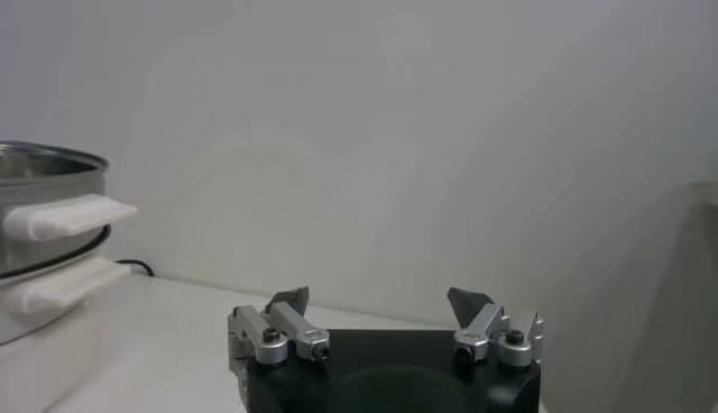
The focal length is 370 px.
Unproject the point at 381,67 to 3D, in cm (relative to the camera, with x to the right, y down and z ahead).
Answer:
(3.0, -21.4, 54.3)

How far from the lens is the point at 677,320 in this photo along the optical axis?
57.1 cm

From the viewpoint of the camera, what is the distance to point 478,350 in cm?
14.9

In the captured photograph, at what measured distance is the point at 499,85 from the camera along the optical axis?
529 millimetres

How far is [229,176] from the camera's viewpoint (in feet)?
1.992

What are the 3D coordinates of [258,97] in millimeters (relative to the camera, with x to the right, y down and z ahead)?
(-162, -183, 580)

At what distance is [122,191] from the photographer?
63.1 cm

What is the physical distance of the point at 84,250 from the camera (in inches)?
13.15

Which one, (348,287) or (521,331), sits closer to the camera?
(521,331)

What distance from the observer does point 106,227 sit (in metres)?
0.390

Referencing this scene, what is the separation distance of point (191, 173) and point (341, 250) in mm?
282

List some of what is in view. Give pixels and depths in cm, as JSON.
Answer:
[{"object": "steamer", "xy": [51, 185], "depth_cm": 28.7}, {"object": "white tabletop", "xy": [146, 336], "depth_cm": 46.9}]

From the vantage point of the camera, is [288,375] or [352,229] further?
[352,229]

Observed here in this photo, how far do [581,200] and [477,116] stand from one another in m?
0.202

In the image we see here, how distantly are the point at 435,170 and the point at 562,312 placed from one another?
0.309 metres

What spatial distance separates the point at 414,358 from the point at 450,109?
1.508 feet

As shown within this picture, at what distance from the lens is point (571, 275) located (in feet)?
1.890
